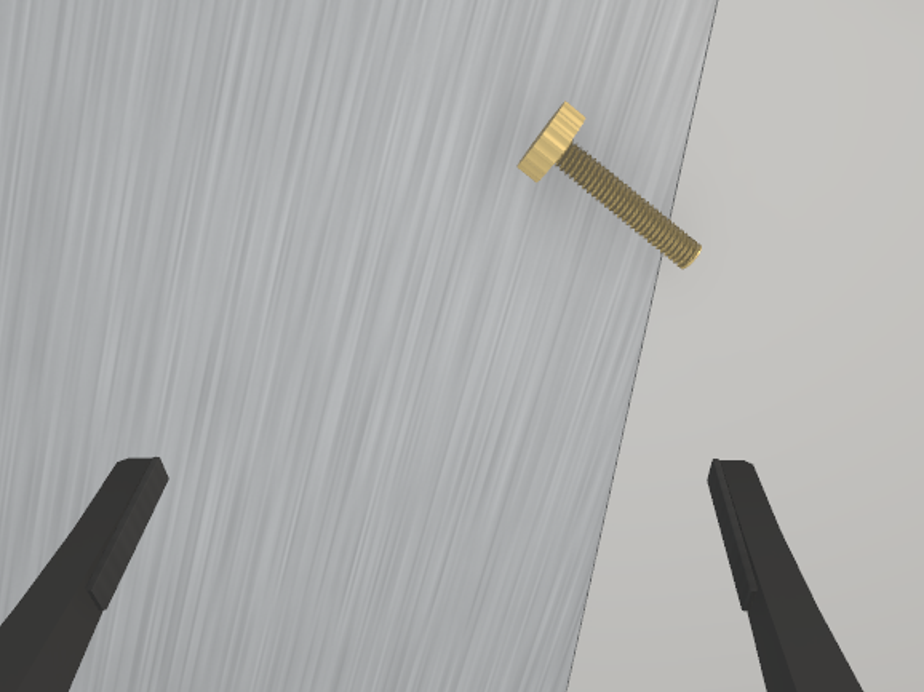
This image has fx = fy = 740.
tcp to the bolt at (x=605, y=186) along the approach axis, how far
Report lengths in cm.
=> 7.3 centimetres
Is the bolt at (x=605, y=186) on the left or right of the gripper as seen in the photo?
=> Right
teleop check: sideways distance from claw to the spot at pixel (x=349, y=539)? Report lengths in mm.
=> Left: 34 millimetres
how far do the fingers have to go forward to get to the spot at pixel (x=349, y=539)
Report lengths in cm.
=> 4.0 centimetres
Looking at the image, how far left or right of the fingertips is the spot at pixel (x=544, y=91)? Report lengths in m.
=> Right: 0.022 metres
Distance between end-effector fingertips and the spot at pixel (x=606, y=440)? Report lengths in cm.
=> 8.4 centimetres
